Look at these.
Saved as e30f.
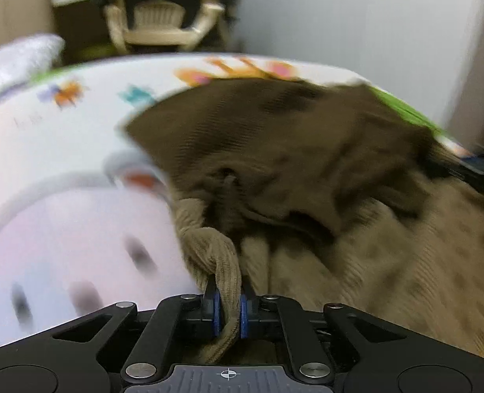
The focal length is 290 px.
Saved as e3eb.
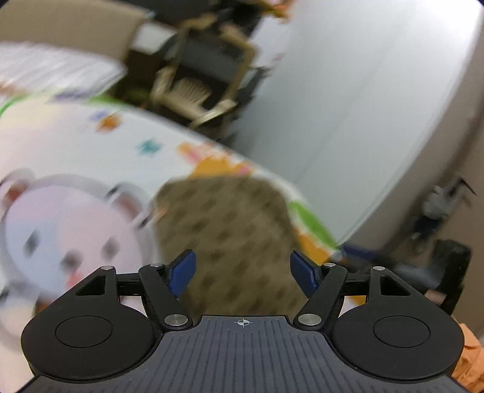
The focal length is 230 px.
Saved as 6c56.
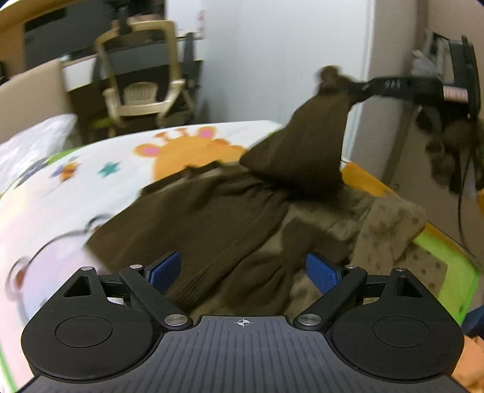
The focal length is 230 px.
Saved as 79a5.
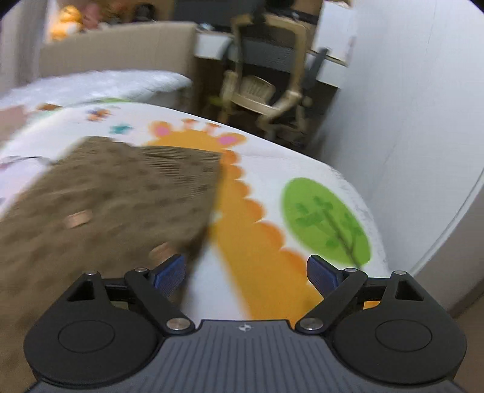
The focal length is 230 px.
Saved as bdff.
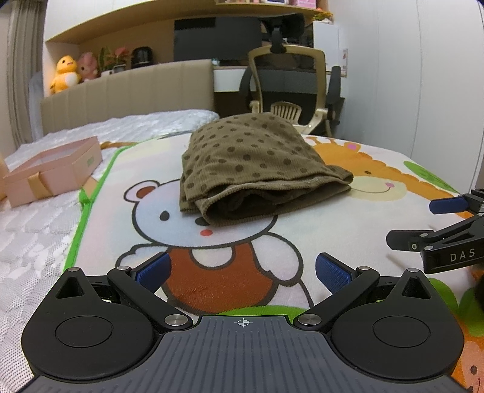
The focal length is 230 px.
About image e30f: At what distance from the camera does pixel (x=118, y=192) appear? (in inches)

Roughly 7.3 inches.

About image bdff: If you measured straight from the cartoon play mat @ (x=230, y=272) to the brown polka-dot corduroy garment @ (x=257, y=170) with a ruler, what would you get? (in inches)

~5.2 inches

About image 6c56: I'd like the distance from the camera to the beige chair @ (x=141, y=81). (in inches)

Roughly 40.5 inches from the viewpoint.

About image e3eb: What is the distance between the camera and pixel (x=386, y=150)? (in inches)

About 27.7 inches from the camera.

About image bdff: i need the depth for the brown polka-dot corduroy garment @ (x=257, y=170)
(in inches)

That's 10.5 inches.

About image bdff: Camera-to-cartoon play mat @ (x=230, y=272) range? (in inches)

Maybe 7.1 inches.

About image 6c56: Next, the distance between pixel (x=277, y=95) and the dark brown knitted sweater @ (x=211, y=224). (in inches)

34.7 inches

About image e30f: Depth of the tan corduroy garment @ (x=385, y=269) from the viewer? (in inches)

It's 5.9 inches away.

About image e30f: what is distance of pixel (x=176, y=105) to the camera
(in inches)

Somewhere near 8.4 inches.

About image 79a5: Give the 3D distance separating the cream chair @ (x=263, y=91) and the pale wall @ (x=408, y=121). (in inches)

~27.4 inches

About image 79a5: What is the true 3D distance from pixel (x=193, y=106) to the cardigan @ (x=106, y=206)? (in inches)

My estimate is 56.7 inches.

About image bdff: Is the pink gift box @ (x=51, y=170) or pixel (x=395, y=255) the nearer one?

That's pixel (x=395, y=255).

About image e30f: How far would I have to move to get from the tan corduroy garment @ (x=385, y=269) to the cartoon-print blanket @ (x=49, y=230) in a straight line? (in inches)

Around 7.9 inches, point to point.

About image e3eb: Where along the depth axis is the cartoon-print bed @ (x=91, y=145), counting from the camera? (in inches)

11.9 inches or so.

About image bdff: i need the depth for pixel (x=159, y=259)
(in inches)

Looks like 4.6 inches.

